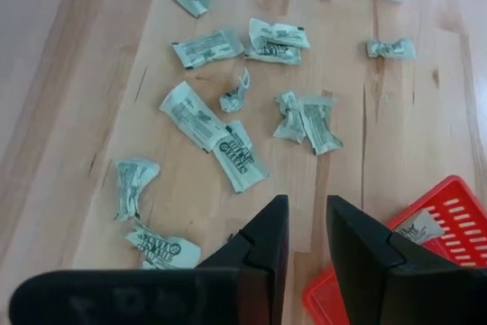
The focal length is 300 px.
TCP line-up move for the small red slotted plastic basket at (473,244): 0.14 m to the right / 0.09 m down
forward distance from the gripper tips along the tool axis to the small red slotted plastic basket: 0.10 m
